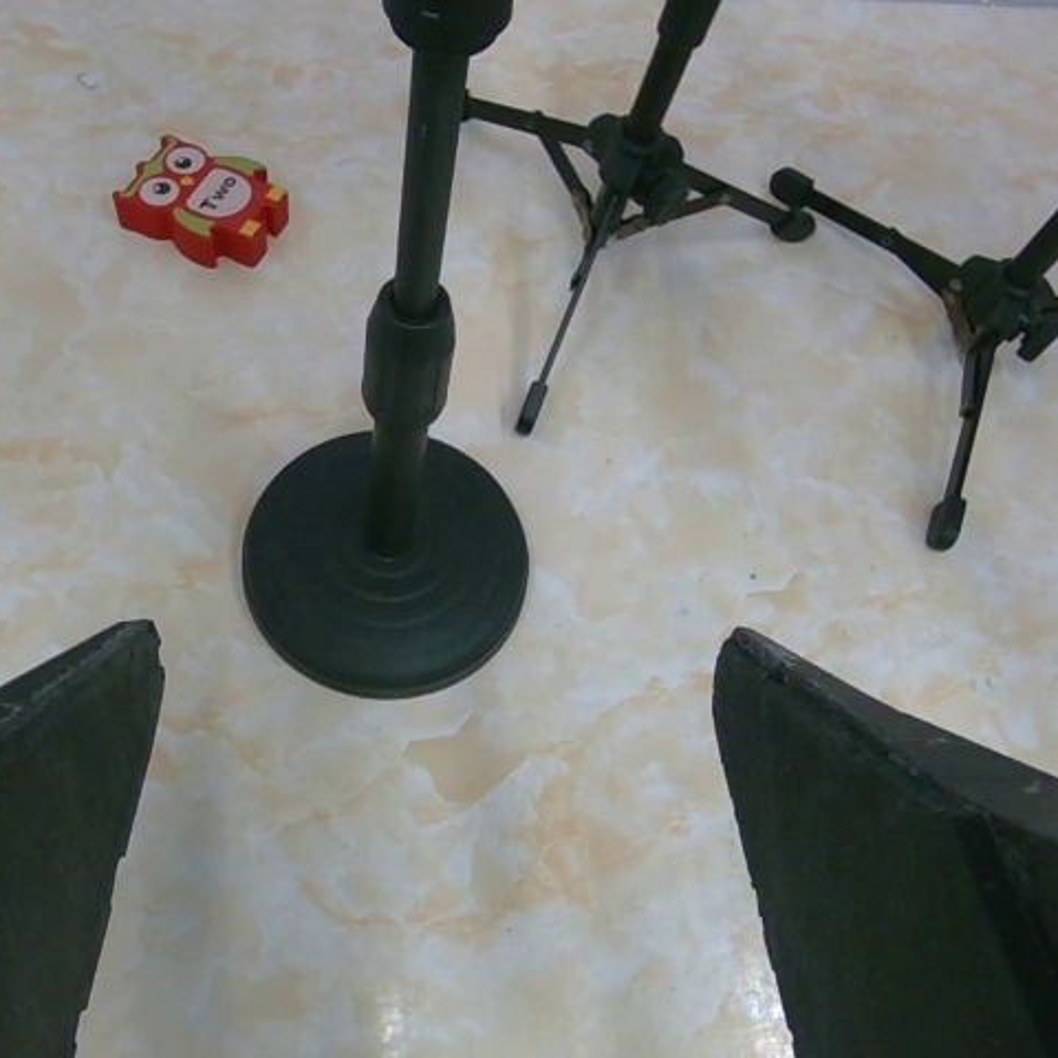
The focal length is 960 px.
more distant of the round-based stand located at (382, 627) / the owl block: owl block
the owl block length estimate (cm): 7.2
